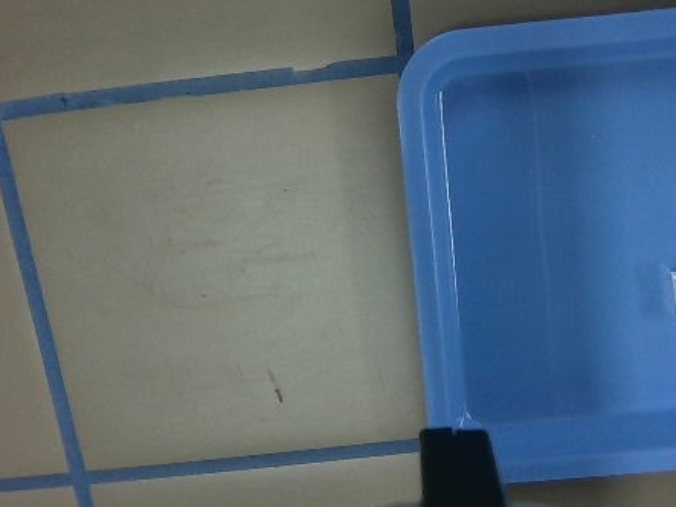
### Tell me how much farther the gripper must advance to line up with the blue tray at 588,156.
10.1 inches along the approach axis.

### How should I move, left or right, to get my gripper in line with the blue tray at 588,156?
Looks like right.

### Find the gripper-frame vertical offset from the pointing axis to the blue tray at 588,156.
It's 2.6 inches up.

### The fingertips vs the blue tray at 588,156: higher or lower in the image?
The fingertips are lower in the image.

